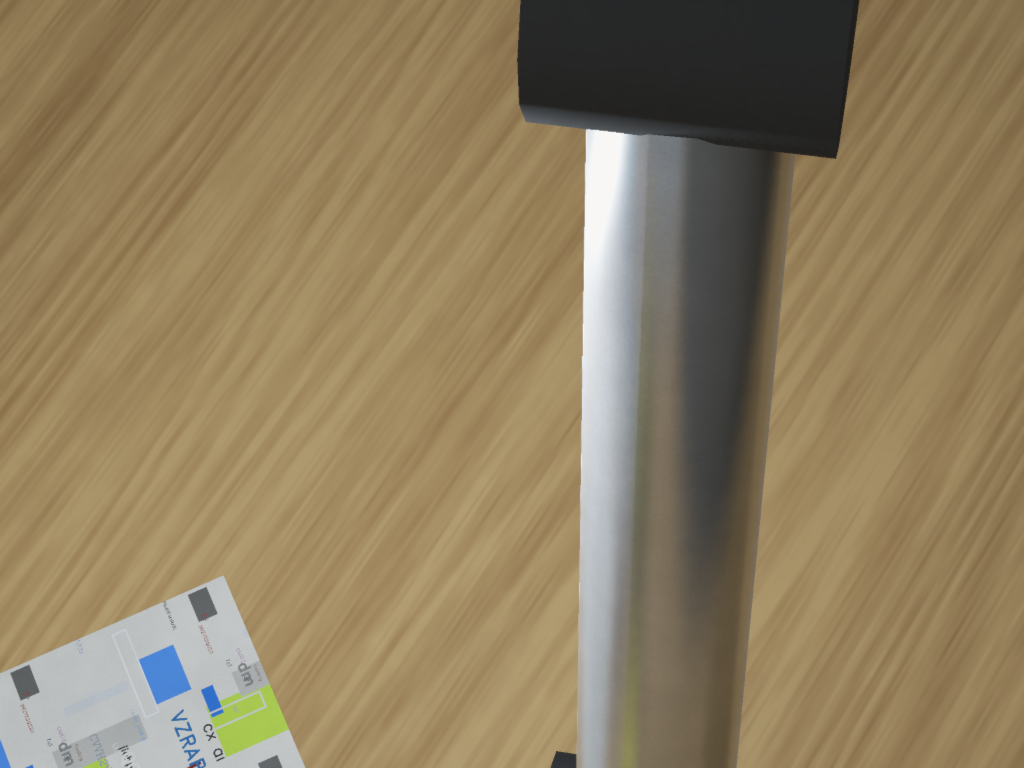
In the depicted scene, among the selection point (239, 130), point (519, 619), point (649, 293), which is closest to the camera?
point (649, 293)

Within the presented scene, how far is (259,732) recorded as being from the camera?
103.3cm

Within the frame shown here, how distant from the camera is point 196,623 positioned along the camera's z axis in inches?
41.45

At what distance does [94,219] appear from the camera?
1.128 meters

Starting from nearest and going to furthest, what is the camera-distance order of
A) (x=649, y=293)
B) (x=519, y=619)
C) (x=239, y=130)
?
(x=649, y=293), (x=519, y=619), (x=239, y=130)

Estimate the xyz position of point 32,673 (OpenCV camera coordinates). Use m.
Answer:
(-0.190, 0.115, 1.049)

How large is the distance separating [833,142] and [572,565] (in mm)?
497

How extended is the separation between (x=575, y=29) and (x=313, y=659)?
20.56 inches

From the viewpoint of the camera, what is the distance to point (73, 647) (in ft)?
3.453

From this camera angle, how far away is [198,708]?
103.9 cm

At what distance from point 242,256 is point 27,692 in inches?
8.04

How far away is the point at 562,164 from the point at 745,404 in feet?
1.546

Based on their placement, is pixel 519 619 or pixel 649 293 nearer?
pixel 649 293

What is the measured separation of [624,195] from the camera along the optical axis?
0.609 metres

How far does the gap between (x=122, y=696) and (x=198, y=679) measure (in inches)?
1.20

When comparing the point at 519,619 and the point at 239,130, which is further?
the point at 239,130

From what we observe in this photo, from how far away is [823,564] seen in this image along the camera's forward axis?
1.045 metres

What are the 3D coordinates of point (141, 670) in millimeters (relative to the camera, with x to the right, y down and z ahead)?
(-146, 113, 1047)

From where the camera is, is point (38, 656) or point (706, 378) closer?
point (706, 378)

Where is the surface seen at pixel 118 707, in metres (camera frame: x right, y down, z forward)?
(-0.154, 0.127, 1.041)

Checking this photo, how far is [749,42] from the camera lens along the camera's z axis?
0.558 m

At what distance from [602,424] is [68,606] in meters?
0.442

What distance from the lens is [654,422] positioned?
66.1cm
